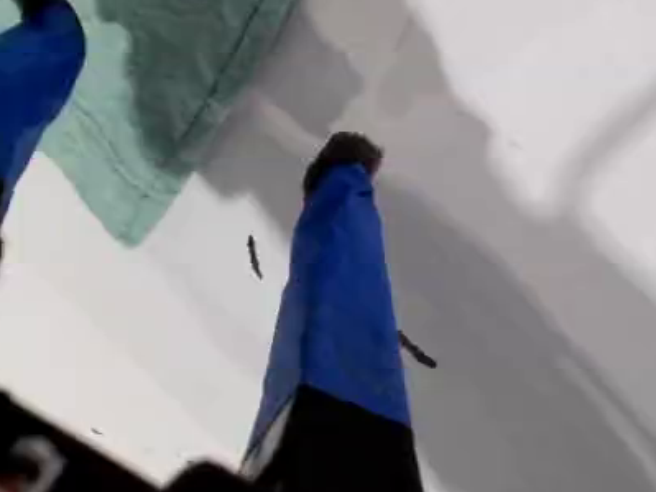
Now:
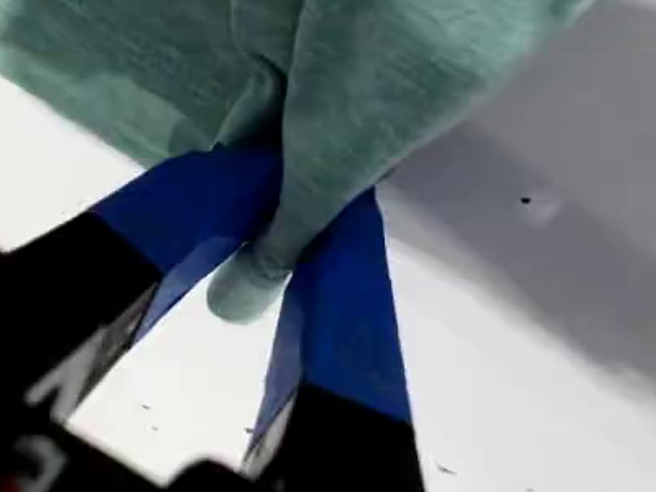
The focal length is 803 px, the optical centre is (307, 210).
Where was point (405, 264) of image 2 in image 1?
[58, 257]
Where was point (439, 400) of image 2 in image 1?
[102, 372]
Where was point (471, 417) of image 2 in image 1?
[121, 387]
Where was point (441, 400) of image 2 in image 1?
[102, 372]
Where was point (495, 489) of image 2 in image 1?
[152, 457]
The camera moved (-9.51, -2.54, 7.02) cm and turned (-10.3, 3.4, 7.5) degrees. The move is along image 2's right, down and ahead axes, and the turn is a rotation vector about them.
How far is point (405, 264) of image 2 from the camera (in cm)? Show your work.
Match in image 1: (58, 257)
Lens distortion: small
With the camera's turn undone = (58, 257) rotated by (10.3, -3.4, -7.5) degrees = (3, 148)
Disparity in x = 3 − 405 = -402 px
Pixels from centre = 3 − 307 = -304 px
Depth = (focal length × move right − pixels from centre × move ahead) ÷ disparity = (803 × (-9.51) − (-304) × 7.02) ÷ (-402) = (-7636.53 − (-2134.08)) ÷ (-402) = -5502.45 ÷ (-402) = 13.7 cm
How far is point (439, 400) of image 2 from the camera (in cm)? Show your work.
Match in image 1: (102, 372)
Lens distortion: small
With the camera's turn undone = (102, 372) rotated by (10.3, -3.4, -7.5) degrees = (69, 255)
Disparity in x = 69 − 439 = -370 px
Pixels from centre = 69 − 307 = -238 px
Depth = (focal length × move right − pixels from centre × move ahead) ÷ disparity = (803 × (-9.51) − (-238) × 7.02) ÷ (-370) = (-7636.53 − (-1670.76)) ÷ (-370) = -5965.77 ÷ (-370) = 16.1 cm
